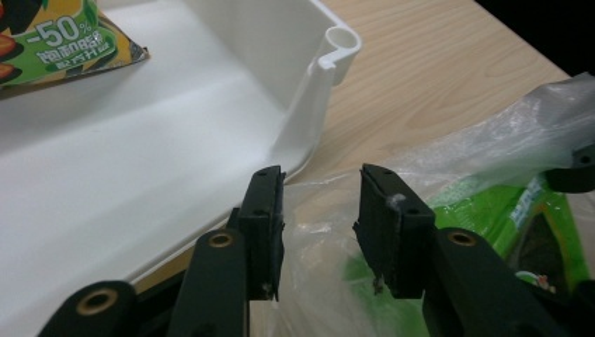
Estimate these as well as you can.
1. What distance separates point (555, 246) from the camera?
13.0cm
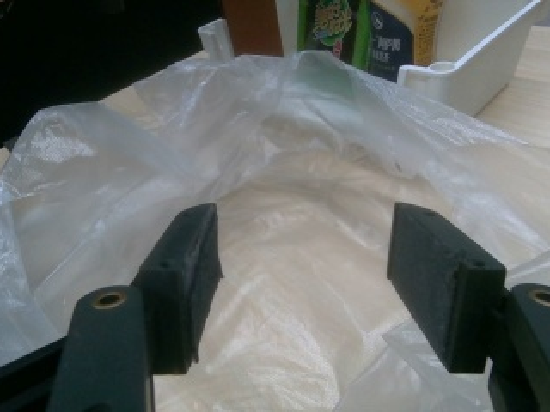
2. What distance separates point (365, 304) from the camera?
22.3cm
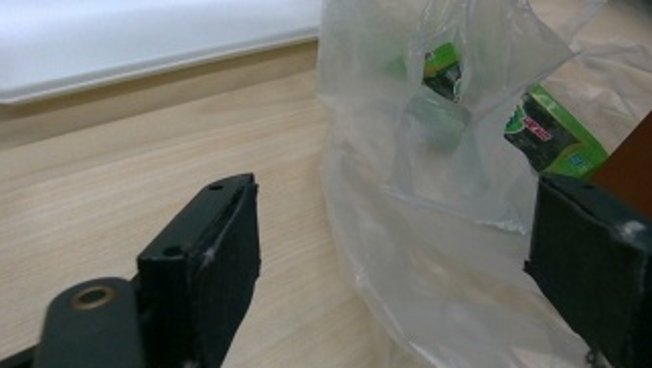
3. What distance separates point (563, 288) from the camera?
8.4cm
